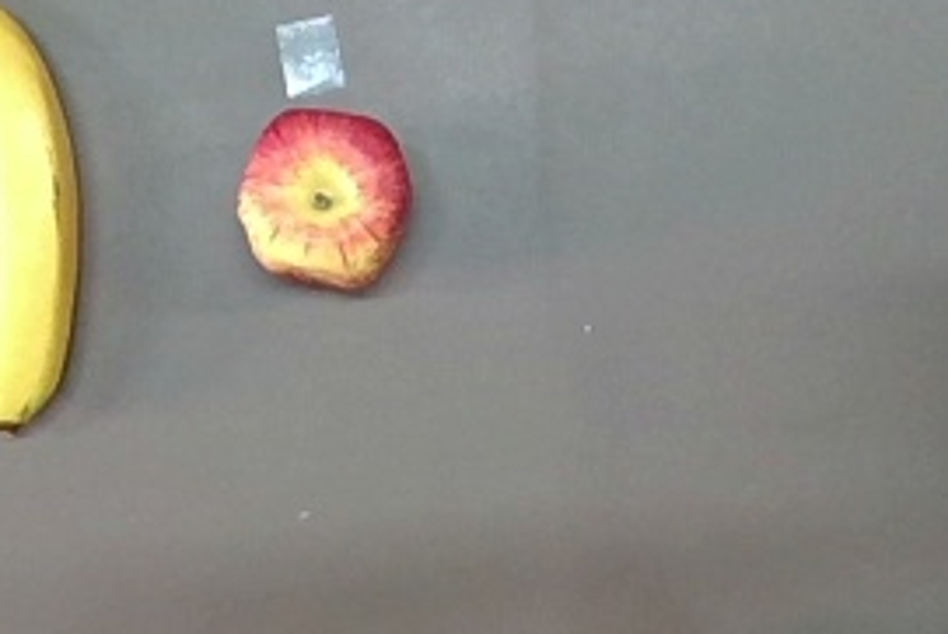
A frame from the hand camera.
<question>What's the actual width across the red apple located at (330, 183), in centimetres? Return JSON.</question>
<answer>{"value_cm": 6.3}</answer>
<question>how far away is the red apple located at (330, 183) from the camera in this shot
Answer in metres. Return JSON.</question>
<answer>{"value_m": 0.515}</answer>
